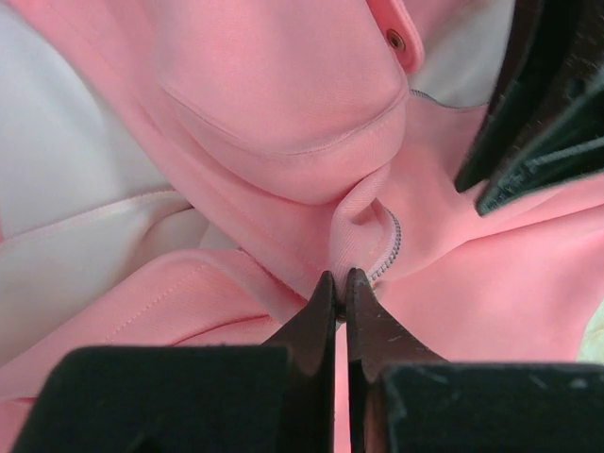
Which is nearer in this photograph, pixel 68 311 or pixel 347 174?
pixel 347 174

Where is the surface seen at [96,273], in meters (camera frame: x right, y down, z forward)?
(-0.112, 0.026, 0.237)

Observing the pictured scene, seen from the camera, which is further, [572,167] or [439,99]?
[439,99]

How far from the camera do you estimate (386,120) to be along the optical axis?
168 millimetres

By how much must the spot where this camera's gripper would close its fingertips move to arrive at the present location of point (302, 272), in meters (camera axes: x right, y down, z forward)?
(-0.016, 0.000, 0.025)

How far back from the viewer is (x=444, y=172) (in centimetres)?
26.0

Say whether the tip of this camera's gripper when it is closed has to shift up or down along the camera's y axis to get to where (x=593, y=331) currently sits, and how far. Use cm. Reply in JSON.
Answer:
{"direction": "down", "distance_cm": 6.9}

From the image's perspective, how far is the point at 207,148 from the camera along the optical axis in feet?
0.613

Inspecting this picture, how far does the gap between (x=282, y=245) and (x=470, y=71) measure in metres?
0.215

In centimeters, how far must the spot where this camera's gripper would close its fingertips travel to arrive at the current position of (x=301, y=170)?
5.0

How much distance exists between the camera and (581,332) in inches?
11.41

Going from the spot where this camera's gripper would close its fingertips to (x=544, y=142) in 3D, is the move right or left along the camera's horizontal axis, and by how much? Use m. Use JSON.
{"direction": "right", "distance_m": 0.102}

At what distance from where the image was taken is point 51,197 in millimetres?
252

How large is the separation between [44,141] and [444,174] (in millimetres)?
244

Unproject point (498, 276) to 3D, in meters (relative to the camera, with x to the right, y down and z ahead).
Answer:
(0.139, 0.036, 0.275)

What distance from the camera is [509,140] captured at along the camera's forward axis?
0.223 meters

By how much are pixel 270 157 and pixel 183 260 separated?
0.215ft

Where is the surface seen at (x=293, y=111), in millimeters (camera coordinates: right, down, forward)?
(-3, -47, 170)

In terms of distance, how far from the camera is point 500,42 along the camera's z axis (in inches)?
11.71

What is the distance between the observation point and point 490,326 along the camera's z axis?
271mm

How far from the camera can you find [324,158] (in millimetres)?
166

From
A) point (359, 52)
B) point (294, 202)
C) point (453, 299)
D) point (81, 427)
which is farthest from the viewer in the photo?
point (453, 299)

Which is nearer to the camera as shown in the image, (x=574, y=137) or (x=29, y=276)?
(x=574, y=137)

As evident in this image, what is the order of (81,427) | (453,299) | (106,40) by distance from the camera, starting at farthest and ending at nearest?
(453,299) → (106,40) → (81,427)

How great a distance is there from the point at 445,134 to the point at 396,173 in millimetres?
48

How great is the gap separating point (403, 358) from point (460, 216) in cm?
20.3

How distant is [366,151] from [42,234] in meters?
0.190
